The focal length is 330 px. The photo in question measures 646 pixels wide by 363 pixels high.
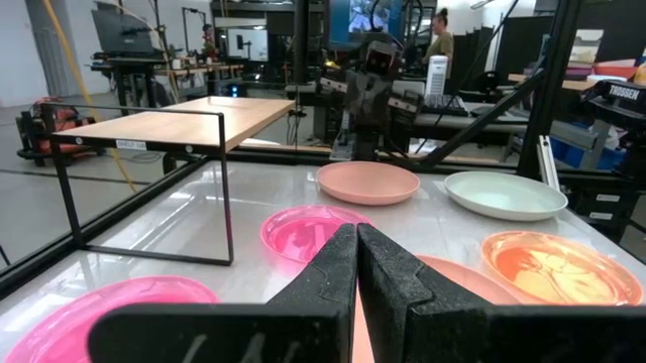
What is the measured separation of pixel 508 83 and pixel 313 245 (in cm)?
318.0

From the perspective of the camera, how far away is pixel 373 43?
550 mm

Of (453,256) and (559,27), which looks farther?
(559,27)

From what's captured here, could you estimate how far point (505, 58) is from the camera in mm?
2996

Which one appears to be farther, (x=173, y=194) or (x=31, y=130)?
(x=31, y=130)

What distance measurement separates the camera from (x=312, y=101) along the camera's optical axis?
1.044 metres

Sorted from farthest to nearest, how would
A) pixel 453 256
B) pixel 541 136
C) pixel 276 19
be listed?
pixel 276 19, pixel 541 136, pixel 453 256

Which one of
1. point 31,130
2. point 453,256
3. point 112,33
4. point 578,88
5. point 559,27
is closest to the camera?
point 453,256

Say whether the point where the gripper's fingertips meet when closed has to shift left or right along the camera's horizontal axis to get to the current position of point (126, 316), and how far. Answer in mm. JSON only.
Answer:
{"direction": "left", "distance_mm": 31}

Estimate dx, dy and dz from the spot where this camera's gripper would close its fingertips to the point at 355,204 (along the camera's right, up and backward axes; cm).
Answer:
(4.1, -1.4, -45.3)

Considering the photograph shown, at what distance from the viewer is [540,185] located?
24.06 inches

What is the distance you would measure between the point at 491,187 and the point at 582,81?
176.3cm

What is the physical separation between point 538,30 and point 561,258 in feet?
10.518

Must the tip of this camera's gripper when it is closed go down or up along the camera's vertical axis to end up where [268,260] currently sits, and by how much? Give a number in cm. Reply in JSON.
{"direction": "down", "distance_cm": 7.3}

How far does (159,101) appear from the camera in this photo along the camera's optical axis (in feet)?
11.555

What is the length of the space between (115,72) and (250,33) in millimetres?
1510

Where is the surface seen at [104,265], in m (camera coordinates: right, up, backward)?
(-0.258, -0.095, -0.378)

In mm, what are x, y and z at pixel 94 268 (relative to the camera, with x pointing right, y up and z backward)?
(-265, -97, -371)

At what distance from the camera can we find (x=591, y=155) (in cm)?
176.2

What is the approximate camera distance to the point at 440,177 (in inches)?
27.83

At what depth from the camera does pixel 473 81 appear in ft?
11.136

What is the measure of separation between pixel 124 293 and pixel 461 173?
604 mm

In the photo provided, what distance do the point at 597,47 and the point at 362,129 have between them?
226.8cm

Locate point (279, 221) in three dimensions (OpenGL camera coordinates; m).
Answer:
(-0.068, -0.053, -0.475)

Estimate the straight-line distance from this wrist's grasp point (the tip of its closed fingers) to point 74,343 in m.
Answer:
0.298

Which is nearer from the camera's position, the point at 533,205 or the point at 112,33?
the point at 533,205

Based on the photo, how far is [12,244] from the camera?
1713 millimetres
